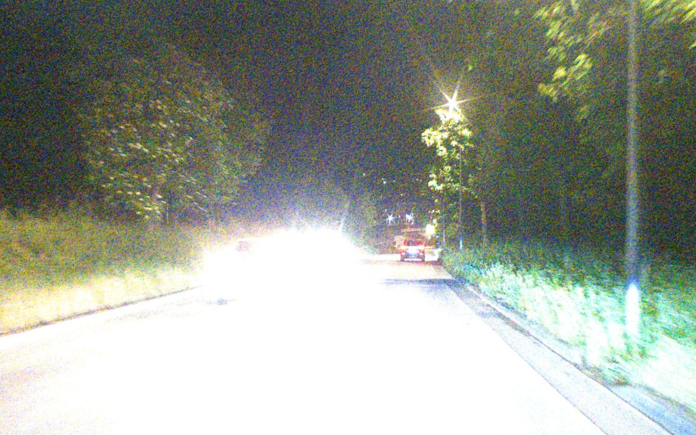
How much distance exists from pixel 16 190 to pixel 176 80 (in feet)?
87.9

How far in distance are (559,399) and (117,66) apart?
73.8 ft

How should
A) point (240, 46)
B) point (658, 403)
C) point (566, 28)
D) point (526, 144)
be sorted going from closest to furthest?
1. point (658, 403)
2. point (566, 28)
3. point (526, 144)
4. point (240, 46)

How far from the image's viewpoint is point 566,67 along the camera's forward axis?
19.3 meters

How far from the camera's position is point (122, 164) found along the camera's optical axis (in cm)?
2715

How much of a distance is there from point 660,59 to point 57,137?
45.8 metres

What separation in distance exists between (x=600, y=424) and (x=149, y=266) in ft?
51.1

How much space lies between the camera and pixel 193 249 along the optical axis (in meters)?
32.4

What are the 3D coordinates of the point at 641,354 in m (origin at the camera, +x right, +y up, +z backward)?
(3.08, -1.37, -9.36)

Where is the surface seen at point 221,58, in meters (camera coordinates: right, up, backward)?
(-4.63, 5.59, -34.15)

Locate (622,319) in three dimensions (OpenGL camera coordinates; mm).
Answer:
(3783, -1339, -12317)

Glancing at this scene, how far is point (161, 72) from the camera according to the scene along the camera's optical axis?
95.1ft

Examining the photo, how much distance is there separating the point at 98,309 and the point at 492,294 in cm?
939

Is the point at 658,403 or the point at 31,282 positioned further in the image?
the point at 31,282

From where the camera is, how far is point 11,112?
5443cm

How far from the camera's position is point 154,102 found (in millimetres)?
27119

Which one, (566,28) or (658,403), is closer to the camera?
(658,403)

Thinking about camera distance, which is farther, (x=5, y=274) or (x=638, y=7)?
(x=5, y=274)

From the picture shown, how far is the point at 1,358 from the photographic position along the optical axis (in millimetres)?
11623

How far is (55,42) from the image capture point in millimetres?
58986

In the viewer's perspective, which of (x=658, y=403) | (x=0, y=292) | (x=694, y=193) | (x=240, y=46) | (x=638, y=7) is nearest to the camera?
(x=658, y=403)

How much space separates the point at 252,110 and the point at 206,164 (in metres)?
5.47

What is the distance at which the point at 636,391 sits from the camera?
28.2ft
